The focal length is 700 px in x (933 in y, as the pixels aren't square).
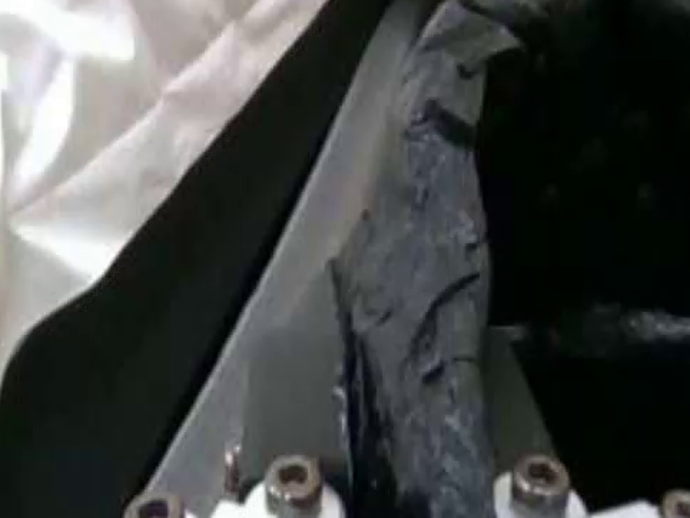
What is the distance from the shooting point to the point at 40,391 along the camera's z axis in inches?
14.24

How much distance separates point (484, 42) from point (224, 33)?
0.30 meters

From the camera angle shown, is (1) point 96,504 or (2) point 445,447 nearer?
(2) point 445,447

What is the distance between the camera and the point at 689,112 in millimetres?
177

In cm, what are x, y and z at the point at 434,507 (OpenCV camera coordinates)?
(1.2, 2.6, 9.5)

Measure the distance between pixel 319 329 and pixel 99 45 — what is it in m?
0.24

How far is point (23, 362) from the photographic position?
35.0 cm

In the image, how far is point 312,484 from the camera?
9.3cm

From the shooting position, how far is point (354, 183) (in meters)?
0.71

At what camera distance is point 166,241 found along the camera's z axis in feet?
1.53

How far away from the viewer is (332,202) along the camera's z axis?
0.68 m

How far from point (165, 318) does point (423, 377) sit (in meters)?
0.38

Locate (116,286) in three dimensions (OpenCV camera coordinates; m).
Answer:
(-0.139, 0.013, 0.415)

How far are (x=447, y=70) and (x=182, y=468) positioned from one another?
14.75 inches

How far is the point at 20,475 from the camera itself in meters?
0.35

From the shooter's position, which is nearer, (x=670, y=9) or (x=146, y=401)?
(x=670, y=9)

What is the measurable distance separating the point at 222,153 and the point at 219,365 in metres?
0.12

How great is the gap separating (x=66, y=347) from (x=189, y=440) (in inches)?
5.00

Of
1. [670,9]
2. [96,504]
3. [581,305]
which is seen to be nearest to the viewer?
[670,9]

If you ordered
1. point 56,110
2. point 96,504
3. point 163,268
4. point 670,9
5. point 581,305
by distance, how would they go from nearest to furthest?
point 670,9
point 581,305
point 56,110
point 96,504
point 163,268

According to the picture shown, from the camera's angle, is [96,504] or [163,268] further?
[163,268]

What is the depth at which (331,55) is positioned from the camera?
73.4 cm

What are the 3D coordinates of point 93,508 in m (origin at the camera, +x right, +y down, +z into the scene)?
(-0.152, 0.113, 0.405)
